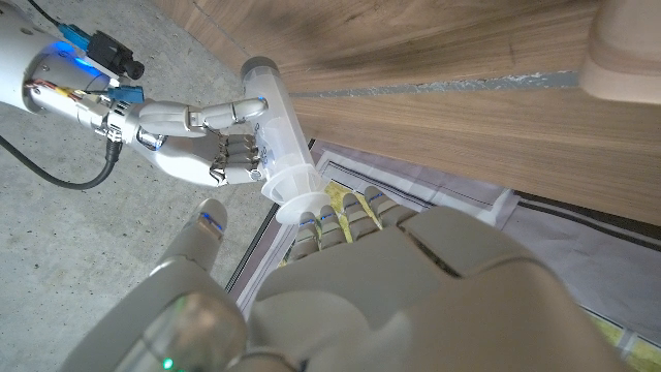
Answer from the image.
How far back from the lens is the spot at pixel [547, 206] (mm)?
397
The spot at pixel [332, 153] — depth (mm)?
861
How much distance separates the camera from the spot at pixel [51, 318] (mm)?
674
So how far away from us is the spot at pixel [113, 274] in this picture (mm)?
735
